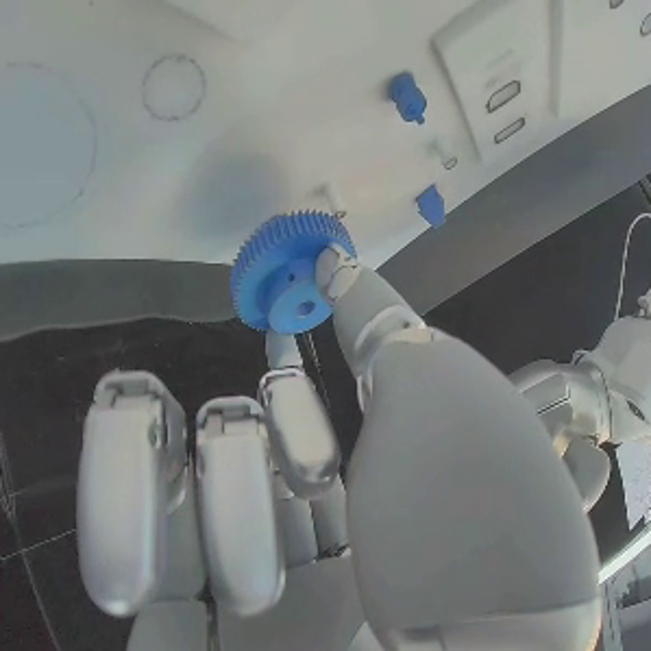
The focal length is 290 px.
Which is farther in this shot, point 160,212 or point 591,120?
point 591,120

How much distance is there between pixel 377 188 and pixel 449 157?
54 mm

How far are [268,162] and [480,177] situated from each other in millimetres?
193

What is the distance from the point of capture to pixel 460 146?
18.7cm

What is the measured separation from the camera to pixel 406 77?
125mm

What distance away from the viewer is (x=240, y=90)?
0.106 meters

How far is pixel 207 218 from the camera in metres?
0.160

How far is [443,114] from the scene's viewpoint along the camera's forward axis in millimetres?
154

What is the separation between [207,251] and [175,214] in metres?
0.040

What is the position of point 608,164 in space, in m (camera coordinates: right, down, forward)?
(0.379, -0.203, 0.268)

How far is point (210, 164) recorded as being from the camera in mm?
131

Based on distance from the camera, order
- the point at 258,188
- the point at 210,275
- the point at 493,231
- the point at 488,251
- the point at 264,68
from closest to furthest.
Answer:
1. the point at 264,68
2. the point at 258,188
3. the point at 210,275
4. the point at 493,231
5. the point at 488,251

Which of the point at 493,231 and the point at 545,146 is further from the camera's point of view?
the point at 493,231

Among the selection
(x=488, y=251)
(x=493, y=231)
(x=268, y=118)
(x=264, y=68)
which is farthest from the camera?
(x=488, y=251)

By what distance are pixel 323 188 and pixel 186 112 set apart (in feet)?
0.315

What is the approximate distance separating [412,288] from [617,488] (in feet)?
3.221

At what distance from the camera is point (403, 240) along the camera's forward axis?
297 millimetres

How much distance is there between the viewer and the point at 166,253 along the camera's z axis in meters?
0.165

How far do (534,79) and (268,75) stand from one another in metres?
0.153

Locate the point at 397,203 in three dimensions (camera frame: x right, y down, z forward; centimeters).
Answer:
(5.7, -8.1, 23.0)

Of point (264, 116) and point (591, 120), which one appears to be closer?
point (264, 116)

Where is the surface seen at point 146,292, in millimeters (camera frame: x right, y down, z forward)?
(-123, -21, 185)

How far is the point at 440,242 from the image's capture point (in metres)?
0.339
